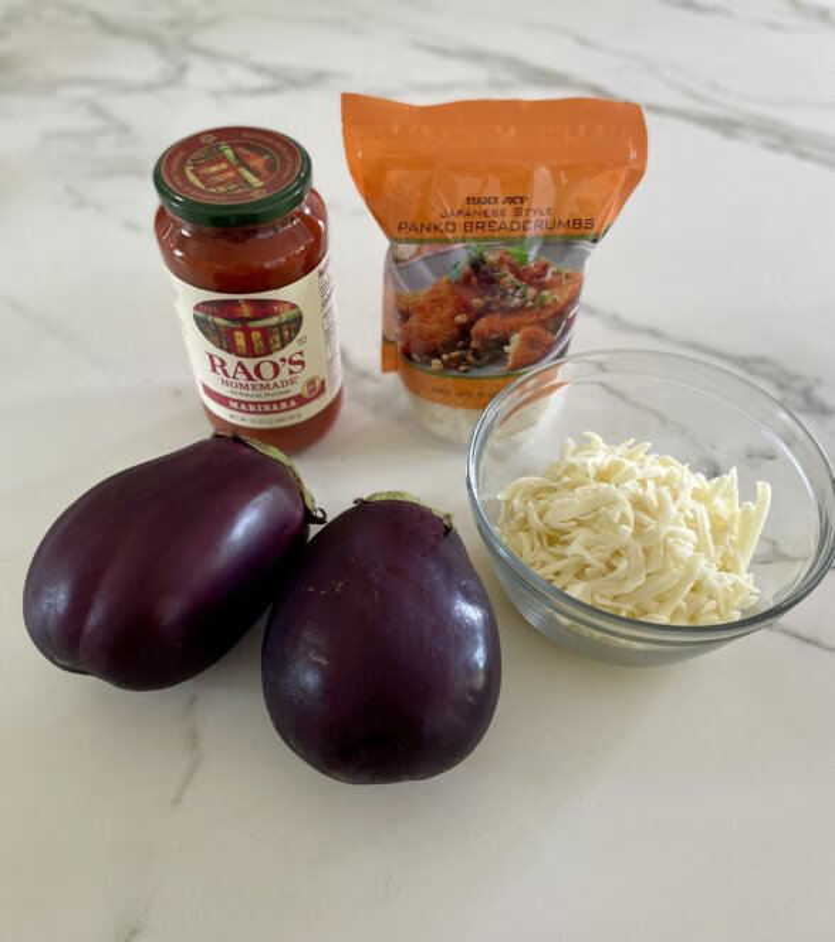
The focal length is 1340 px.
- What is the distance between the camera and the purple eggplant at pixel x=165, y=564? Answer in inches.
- approx. 24.8 inches
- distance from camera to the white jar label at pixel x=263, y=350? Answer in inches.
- approx. 28.2 inches
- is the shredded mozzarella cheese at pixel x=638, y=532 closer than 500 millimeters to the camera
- no
